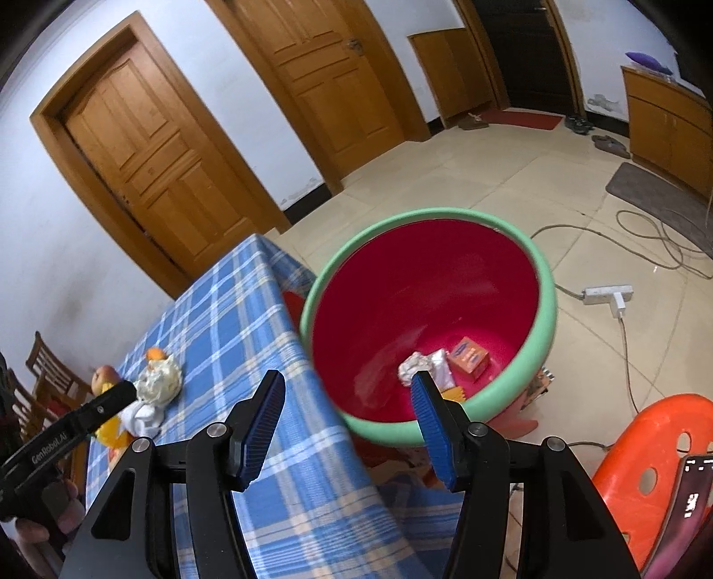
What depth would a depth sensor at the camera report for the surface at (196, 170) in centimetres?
Around 149.3 centimetres.
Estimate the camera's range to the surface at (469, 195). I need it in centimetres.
Maybe 117.2 centimetres.
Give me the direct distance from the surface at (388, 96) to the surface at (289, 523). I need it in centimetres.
approx 243.2 centimetres
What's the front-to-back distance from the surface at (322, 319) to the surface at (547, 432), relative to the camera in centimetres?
The surface at (547, 432) is farther by 16.4 centimetres.
